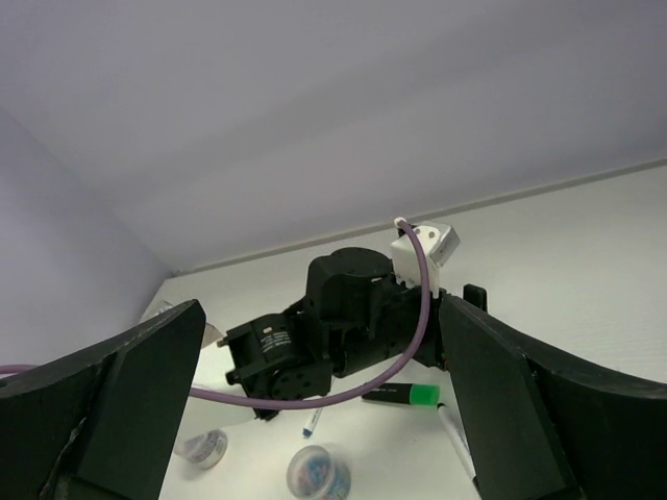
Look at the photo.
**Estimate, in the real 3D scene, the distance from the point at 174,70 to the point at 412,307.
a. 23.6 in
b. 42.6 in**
a

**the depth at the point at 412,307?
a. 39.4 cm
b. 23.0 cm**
a

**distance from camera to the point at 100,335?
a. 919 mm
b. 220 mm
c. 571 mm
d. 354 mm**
a

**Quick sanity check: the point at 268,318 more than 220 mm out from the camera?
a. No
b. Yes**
b

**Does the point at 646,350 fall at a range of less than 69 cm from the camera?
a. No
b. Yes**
b

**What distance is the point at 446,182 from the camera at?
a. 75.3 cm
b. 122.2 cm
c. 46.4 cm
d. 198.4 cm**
a

